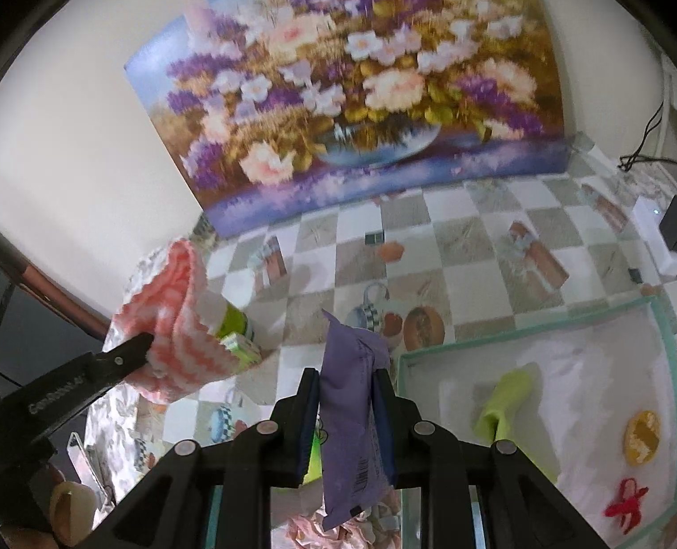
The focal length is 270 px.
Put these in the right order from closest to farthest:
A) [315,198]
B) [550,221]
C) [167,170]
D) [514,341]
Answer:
[514,341] → [550,221] → [315,198] → [167,170]

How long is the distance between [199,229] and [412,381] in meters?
0.48

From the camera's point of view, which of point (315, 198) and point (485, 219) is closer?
point (485, 219)

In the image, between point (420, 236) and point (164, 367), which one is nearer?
point (164, 367)

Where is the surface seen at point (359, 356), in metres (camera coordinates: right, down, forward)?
(0.010, 0.038, 0.123)

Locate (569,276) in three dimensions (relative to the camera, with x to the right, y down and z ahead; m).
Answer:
(0.243, -0.006, 0.213)

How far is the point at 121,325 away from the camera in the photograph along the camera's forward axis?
0.14 m

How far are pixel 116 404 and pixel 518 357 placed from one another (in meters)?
0.64

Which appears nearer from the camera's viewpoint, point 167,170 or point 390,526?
point 390,526

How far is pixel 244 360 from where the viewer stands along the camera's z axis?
10.99 inches

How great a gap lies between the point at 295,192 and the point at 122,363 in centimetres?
33.6

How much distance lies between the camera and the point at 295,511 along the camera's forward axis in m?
0.18

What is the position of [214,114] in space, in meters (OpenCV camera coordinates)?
(-0.178, -0.237, 0.318)

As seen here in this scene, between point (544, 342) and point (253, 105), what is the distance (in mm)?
435

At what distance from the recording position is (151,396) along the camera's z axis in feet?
0.50

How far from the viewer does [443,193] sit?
1.123ft

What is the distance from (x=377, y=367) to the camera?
0.418ft

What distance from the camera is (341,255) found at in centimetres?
34.1

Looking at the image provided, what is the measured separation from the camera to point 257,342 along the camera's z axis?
31.3 centimetres

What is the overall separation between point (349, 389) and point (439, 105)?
342mm

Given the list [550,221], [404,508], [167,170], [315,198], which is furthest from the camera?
[167,170]

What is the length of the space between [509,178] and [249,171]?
1.253 feet

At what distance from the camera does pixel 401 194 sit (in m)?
0.37
